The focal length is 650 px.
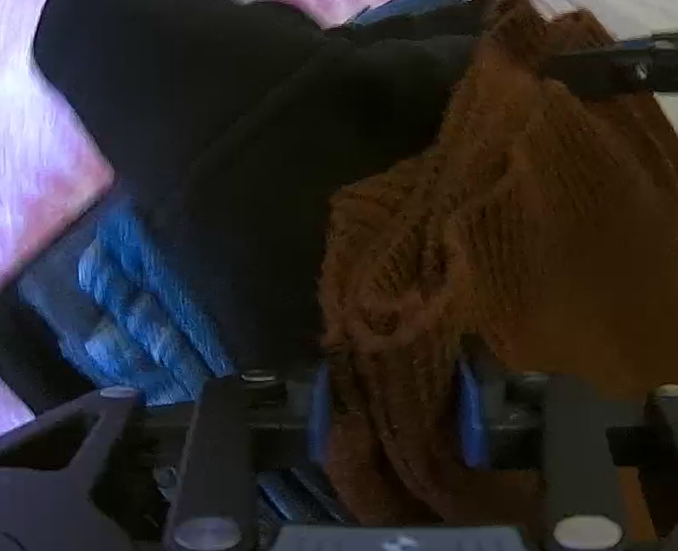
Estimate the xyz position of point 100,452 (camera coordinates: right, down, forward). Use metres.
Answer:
(-0.032, 0.024, 0.081)

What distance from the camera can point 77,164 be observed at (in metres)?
0.329

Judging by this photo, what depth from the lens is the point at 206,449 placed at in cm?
8.5

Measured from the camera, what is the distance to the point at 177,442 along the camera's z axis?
3.89 inches

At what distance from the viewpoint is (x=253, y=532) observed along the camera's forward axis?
69 mm

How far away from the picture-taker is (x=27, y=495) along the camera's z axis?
69mm

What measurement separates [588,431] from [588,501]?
0.018 m

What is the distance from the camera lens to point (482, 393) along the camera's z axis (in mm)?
110

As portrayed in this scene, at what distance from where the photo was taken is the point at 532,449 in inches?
3.94

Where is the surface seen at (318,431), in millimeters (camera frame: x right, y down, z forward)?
(-4, 26, 106)

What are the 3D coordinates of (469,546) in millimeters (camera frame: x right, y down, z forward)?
(13, 29, 64)

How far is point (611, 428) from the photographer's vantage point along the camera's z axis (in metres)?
0.090

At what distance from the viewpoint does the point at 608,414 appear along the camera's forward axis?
3.68 inches
